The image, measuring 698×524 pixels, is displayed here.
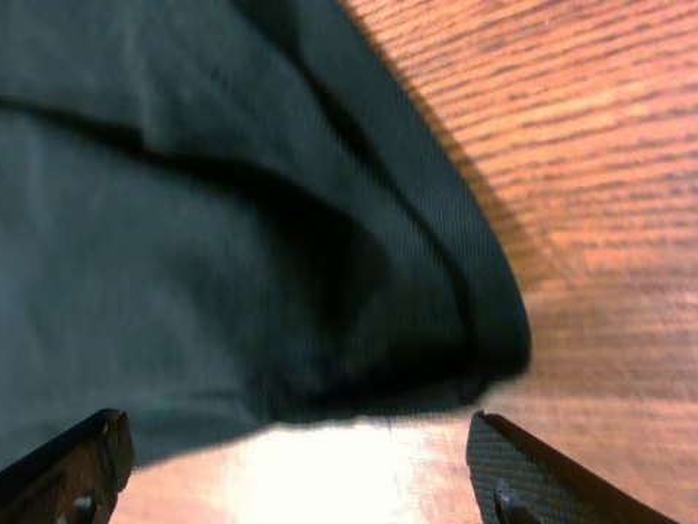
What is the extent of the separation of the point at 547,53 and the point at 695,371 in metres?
0.066

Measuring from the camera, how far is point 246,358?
0.437 ft

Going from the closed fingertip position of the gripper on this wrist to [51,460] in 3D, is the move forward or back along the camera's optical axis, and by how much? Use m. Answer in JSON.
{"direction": "back", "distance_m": 0.031}

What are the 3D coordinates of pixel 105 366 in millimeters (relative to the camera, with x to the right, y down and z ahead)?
(-88, 38, 162)

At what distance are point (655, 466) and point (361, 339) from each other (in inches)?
2.62

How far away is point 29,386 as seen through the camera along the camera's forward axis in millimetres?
189

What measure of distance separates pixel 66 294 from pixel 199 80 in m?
0.098

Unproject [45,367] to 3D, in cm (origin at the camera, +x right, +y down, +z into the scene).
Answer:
(-12.3, 4.3, 17.9)

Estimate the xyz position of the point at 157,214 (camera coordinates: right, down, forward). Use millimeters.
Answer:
(-55, -14, 131)

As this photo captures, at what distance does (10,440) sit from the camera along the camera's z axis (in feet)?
0.694

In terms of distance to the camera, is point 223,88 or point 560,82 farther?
point 223,88

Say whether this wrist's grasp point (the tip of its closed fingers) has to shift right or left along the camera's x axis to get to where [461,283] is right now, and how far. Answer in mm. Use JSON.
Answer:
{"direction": "right", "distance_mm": 35}

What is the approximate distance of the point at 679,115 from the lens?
0.280 ft

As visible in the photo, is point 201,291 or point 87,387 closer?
point 201,291

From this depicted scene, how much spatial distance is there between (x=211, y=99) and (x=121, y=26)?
3.4cm

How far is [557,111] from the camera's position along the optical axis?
91 millimetres

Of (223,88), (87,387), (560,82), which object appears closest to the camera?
(560,82)

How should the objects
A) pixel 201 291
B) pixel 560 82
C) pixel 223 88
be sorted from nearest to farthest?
pixel 560 82, pixel 223 88, pixel 201 291

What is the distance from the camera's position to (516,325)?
4.13 inches

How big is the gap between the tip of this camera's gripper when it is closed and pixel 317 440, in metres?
0.047

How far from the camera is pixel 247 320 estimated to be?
5.10 inches

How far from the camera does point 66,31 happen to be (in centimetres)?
12.6

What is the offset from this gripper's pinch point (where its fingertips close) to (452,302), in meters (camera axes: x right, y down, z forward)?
(0.033, -0.026, 0.014)

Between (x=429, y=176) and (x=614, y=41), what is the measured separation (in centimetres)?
3.8

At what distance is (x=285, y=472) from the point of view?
14.7cm

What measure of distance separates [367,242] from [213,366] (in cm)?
6.3

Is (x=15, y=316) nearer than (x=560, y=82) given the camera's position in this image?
No
